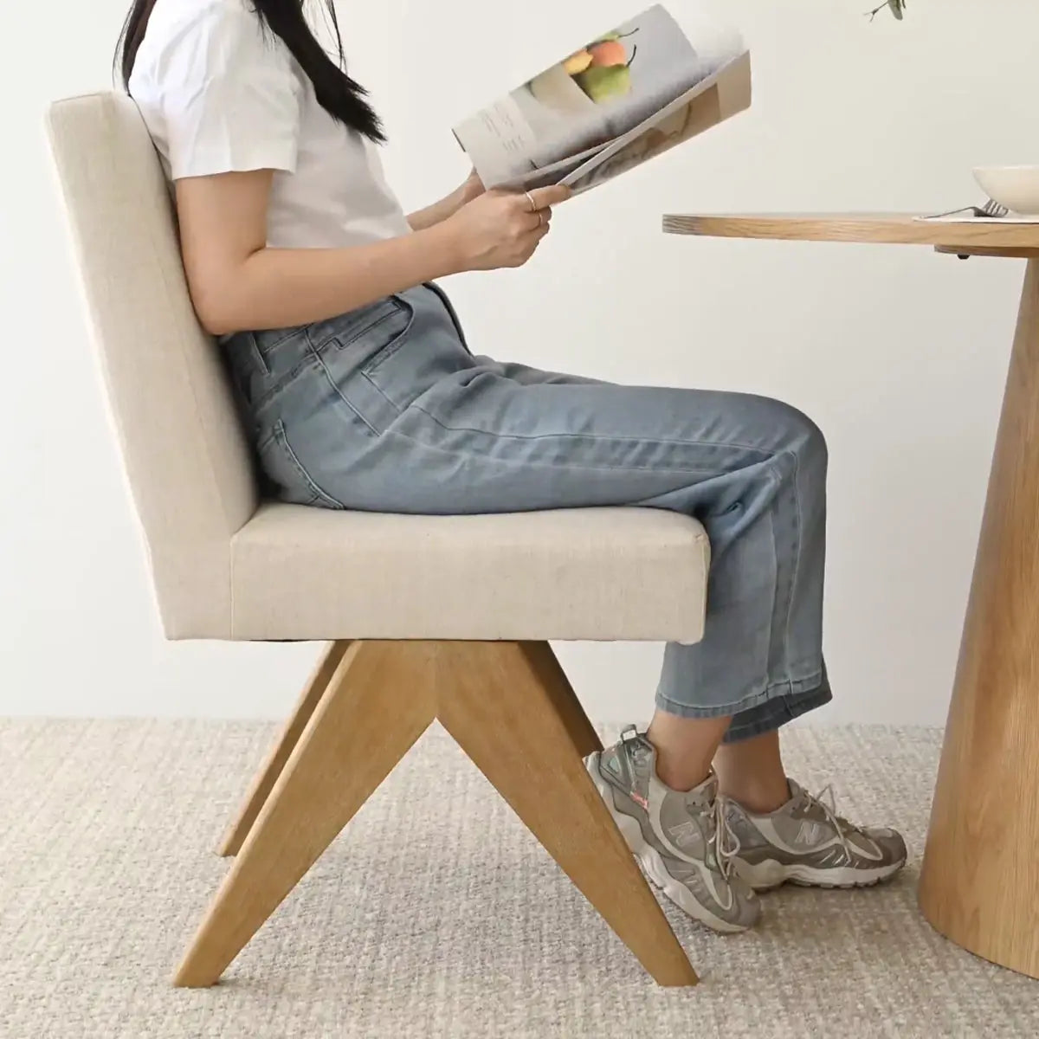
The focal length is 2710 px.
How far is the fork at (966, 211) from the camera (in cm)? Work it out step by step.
Edge pixels: (924, 217), (1006, 216)
True size ≈ 7.8 cm
Size in pixels = √((1006 - 924)² + (217 - 216)²) = 82 px
Depth = focal length · true size / size in pixels = 2710 · 7.8 / 82 = 257.8 cm
